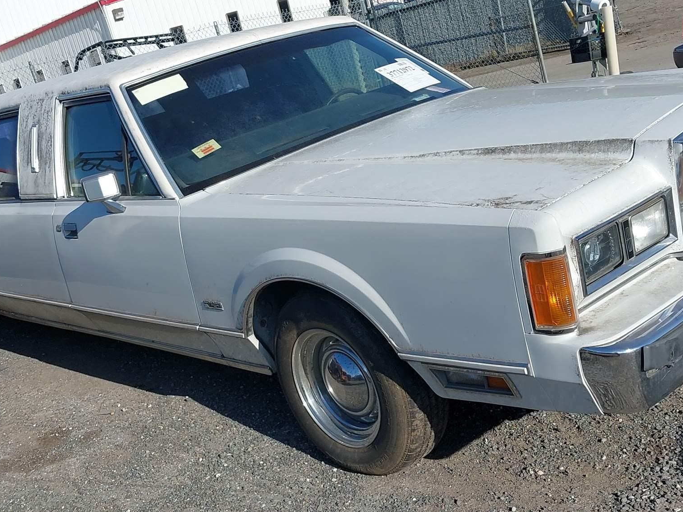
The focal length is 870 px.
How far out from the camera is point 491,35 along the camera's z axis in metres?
14.5

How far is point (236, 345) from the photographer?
3.78 m

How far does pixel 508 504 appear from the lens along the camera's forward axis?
3212 mm

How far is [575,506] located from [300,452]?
1.29m

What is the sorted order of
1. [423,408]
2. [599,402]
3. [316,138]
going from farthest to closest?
[316,138], [423,408], [599,402]

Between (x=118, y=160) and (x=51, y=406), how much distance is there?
184 cm

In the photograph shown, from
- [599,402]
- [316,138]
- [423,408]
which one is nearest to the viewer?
[599,402]

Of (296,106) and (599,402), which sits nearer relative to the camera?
(599,402)

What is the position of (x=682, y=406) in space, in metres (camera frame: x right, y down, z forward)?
(1.38, 0.61, 3.59)

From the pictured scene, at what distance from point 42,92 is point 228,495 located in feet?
7.84

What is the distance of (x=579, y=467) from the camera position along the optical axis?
3349mm

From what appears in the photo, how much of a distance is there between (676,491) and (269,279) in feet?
5.36

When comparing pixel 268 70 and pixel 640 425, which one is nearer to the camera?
pixel 640 425

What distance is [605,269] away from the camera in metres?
2.78

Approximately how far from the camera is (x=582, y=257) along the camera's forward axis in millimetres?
2674

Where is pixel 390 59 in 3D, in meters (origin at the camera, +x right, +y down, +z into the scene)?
(0.27, -1.08, 4.81)

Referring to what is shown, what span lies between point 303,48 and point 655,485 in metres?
2.72

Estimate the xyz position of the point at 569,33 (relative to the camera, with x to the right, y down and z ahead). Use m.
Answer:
(3.58, -3.50, 13.89)

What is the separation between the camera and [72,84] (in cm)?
440

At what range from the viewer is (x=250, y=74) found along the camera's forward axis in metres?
4.31

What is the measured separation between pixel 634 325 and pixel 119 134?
2551mm

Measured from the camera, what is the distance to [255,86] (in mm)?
4263

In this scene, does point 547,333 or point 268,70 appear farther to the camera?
point 268,70
